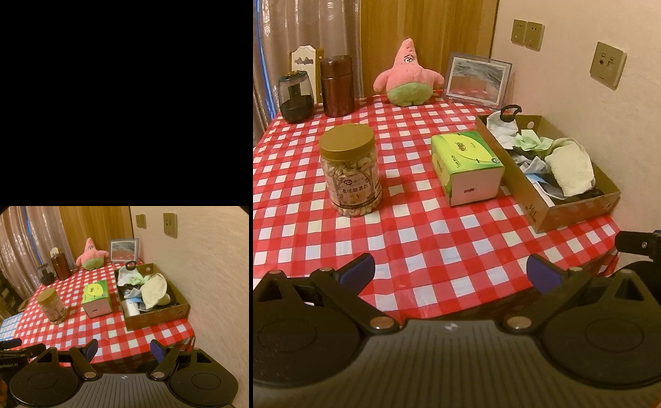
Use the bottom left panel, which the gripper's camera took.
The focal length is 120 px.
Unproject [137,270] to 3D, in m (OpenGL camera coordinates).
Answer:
(0.072, 0.226, -0.578)

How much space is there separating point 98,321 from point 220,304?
0.388 m

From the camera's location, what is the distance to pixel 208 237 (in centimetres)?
16.6

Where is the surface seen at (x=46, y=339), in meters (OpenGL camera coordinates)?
(-0.324, -0.110, -0.396)

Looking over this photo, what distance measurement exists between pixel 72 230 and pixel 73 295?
1.745 ft

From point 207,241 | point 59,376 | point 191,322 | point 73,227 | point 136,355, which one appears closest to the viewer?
point 59,376

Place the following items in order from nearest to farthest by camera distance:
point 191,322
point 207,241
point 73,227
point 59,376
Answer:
1. point 59,376
2. point 207,241
3. point 191,322
4. point 73,227

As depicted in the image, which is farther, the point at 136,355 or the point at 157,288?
the point at 157,288

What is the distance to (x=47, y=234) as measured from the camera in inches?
44.34

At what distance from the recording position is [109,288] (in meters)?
0.564

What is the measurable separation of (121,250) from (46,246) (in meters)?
1.433

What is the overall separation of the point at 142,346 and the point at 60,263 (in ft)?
2.483

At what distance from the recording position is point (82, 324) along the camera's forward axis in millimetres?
425

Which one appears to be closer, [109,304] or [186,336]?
[186,336]

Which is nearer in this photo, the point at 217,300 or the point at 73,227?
the point at 217,300

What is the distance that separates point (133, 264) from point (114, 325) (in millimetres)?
482

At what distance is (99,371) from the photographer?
1.103 feet

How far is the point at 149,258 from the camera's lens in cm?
60.2

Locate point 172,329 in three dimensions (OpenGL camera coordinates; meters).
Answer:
(0.153, -0.050, -0.348)

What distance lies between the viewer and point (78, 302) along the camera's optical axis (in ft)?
1.728

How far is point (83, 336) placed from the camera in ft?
1.257

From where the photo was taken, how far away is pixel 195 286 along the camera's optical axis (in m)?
0.286

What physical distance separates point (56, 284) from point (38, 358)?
0.833m
